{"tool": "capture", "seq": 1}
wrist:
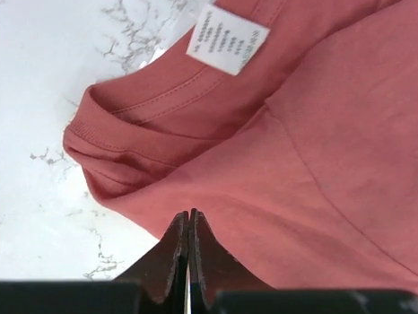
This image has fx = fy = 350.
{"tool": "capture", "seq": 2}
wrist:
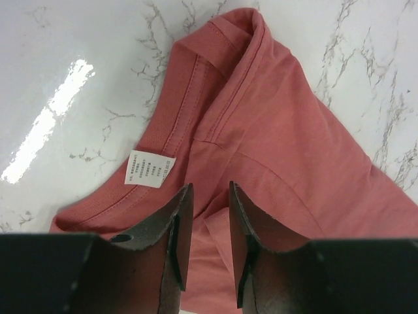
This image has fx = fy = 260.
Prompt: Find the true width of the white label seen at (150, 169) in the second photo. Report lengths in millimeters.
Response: Best guess: 30 mm.

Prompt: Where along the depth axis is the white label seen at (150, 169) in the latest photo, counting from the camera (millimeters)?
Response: It's roughly 189 mm from the lens.

